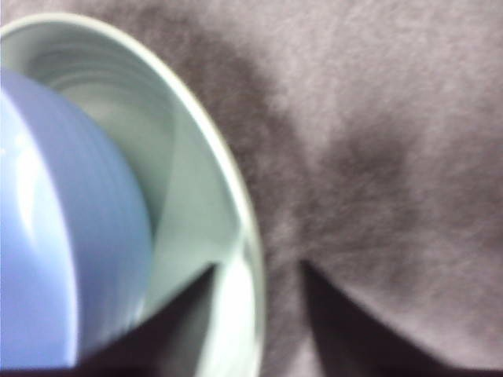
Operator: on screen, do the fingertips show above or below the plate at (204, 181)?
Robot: below
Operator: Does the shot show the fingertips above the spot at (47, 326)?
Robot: yes
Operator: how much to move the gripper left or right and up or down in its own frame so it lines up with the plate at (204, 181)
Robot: 19 mm left, then 31 mm up
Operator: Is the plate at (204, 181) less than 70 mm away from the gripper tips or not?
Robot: yes
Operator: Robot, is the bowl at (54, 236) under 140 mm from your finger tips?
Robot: yes
